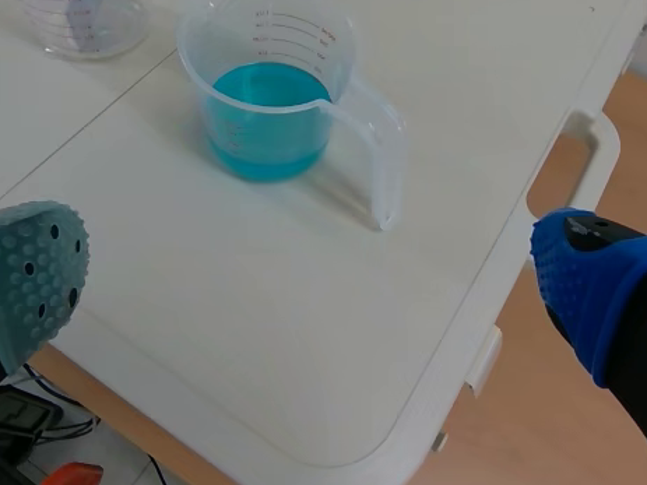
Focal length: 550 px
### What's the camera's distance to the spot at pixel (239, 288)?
~32.2 cm

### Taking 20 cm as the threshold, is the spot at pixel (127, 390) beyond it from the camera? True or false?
true

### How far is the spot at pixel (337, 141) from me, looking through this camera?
~36.6 cm

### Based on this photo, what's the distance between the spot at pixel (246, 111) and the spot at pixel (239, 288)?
~10.6 cm

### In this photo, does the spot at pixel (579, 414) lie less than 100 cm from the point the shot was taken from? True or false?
true

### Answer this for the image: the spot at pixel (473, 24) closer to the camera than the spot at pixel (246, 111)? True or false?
false

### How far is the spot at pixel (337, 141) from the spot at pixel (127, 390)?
~19.6 cm

